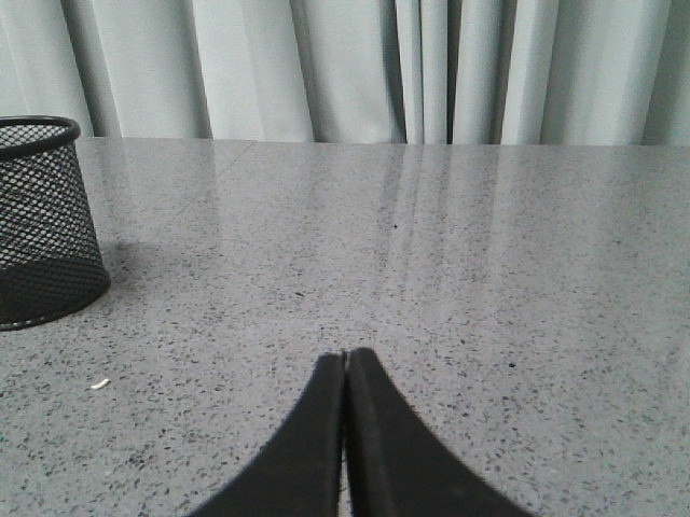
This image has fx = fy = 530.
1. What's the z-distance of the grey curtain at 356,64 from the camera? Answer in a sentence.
The camera's distance to the grey curtain at 356,64 comes out to 25 inches.
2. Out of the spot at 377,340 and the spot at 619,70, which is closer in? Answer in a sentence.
Of the two, the spot at 377,340 and the spot at 619,70, the one nearest the camera is the spot at 377,340.
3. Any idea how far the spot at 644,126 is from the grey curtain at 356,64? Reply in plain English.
Straight-line distance, the spot at 644,126 to the grey curtain at 356,64: 13 inches.
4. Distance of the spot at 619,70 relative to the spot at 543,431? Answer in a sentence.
The estimated distance from the spot at 619,70 to the spot at 543,431 is 20 inches.
